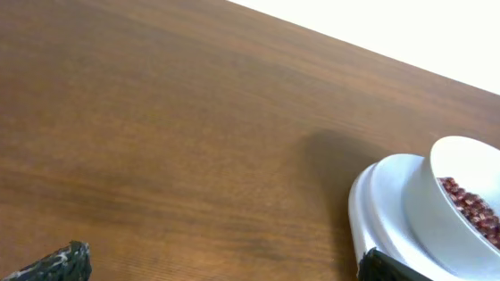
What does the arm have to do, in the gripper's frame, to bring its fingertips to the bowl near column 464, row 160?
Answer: Right by 0.208 metres, down by 0.039 metres, forward by 0.158 metres.
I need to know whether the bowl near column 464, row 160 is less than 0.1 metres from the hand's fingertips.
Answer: Nope.
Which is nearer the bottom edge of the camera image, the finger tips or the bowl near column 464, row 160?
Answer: The finger tips.
